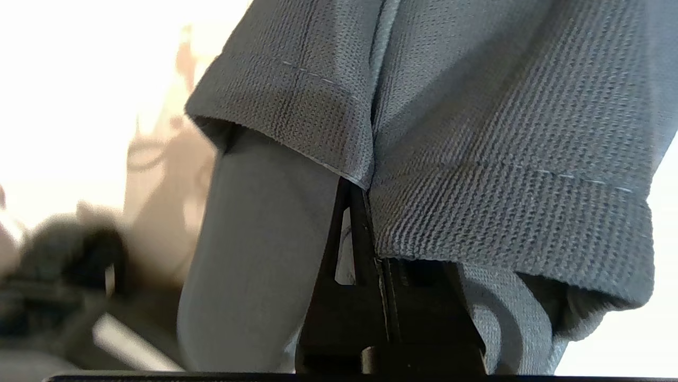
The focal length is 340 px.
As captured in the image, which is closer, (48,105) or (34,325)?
(34,325)

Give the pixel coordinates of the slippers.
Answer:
(476,159)

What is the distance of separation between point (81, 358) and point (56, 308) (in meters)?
0.081

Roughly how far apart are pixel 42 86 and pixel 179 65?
0.575ft

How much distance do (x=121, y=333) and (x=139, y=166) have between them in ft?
0.734

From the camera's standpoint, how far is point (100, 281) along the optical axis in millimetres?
448

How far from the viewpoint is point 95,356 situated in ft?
0.976

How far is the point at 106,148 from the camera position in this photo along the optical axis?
0.451m

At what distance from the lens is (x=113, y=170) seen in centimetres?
46.1

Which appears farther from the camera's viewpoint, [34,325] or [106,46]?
[106,46]

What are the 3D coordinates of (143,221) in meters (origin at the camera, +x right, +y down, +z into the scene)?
(-0.282, 0.044, 0.489)

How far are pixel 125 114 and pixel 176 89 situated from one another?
2.96 inches

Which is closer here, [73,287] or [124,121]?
[73,287]

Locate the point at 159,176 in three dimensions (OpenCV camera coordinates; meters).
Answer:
(-0.247, -0.019, 0.466)

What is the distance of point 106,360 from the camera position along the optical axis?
30.0 centimetres

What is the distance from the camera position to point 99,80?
42.0 centimetres

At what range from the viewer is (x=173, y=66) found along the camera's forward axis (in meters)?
0.416

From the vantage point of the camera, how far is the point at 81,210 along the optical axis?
18.92 inches
